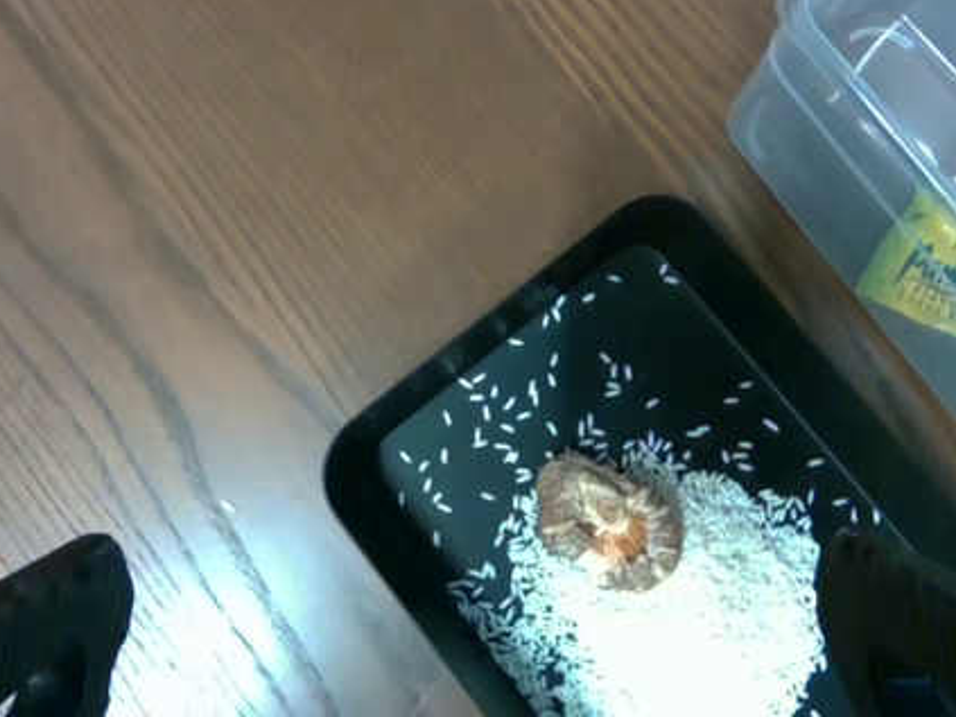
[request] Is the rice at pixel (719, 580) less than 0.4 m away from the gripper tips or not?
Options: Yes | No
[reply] Yes
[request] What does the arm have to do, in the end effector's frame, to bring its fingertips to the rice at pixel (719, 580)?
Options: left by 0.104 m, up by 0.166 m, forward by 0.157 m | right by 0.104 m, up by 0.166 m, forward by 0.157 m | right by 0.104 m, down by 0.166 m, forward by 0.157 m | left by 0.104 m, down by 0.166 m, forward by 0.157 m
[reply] right by 0.104 m, down by 0.166 m, forward by 0.157 m
